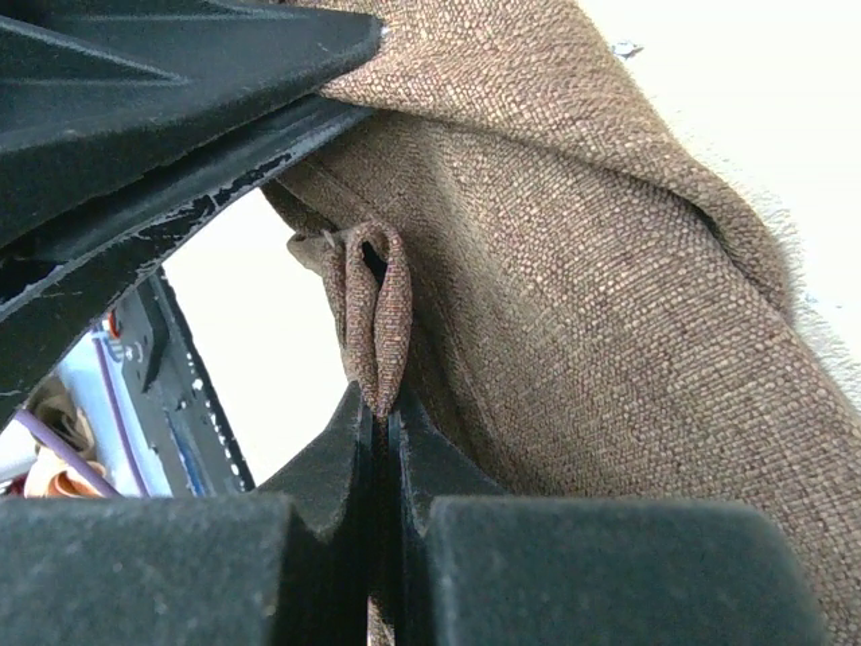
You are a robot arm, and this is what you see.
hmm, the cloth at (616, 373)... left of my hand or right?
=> To center on the cloth at (616, 373), the arm must translate right.
